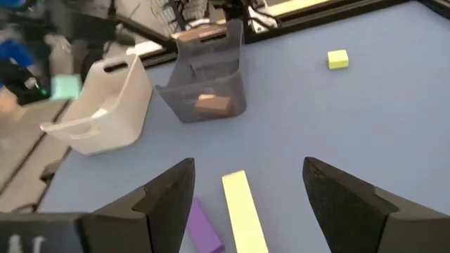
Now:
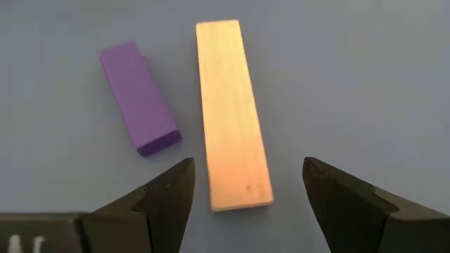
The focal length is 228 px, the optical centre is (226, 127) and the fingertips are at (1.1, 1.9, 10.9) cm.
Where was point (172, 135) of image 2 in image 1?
[220, 248]
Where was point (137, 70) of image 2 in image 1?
[197, 211]
